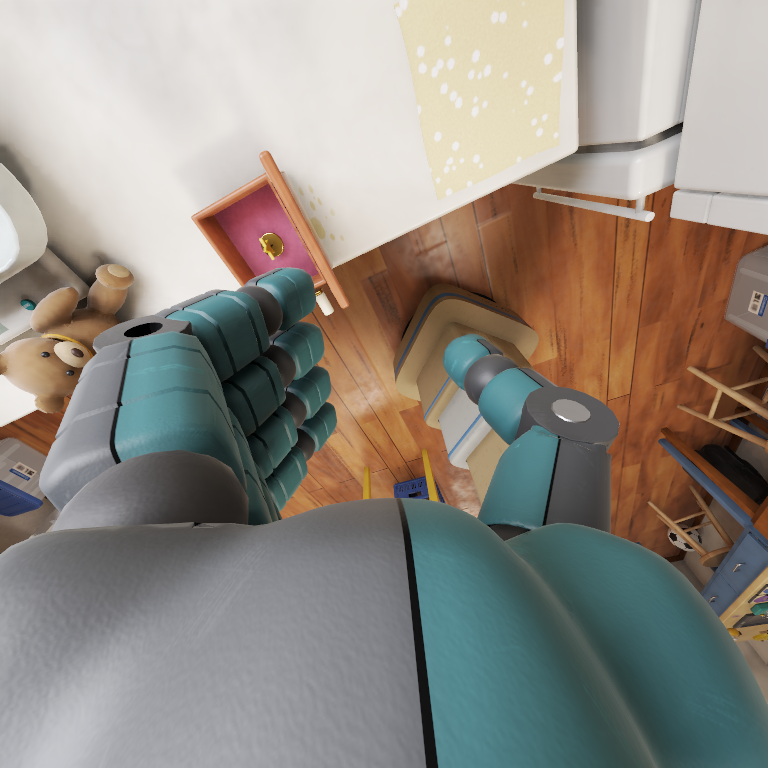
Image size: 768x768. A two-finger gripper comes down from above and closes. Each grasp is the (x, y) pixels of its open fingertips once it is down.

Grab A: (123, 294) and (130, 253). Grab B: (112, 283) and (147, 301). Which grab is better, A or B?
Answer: A

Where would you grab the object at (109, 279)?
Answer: [[97, 243], [142, 299]]

